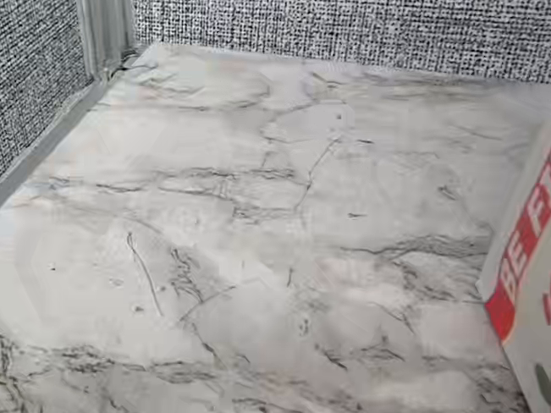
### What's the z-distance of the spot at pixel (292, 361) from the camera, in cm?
The camera is 25.7cm from the spot at pixel (292, 361).

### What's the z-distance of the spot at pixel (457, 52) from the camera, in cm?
The camera is 49.3cm from the spot at pixel (457, 52).

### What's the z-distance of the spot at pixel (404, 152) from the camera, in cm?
The camera is 38.2cm from the spot at pixel (404, 152).

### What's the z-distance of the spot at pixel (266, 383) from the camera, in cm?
The camera is 24.7cm from the spot at pixel (266, 383).

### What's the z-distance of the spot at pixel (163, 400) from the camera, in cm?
The camera is 23.5cm from the spot at pixel (163, 400).

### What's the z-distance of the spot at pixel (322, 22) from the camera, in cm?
The camera is 49.9cm from the spot at pixel (322, 22).

